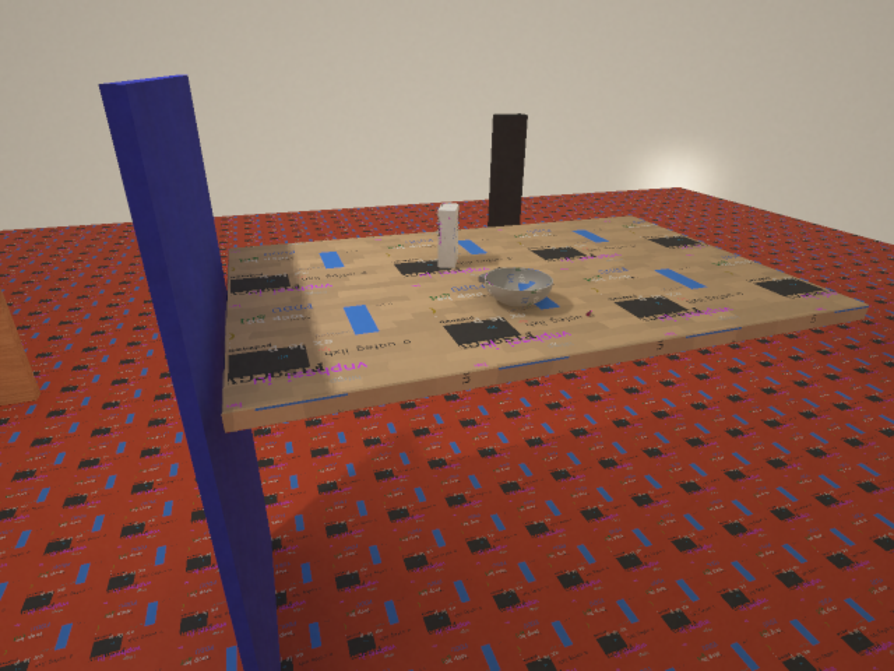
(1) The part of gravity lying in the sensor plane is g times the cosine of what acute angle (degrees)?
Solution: 26 degrees.
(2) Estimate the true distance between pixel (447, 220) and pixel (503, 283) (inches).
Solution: 7.3 inches.
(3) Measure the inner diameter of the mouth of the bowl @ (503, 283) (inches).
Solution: 4.4 inches.
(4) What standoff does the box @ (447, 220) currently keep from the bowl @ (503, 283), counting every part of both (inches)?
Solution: 5.7 inches.
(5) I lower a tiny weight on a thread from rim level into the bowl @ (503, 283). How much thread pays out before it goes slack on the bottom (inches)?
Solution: 1.4 inches.
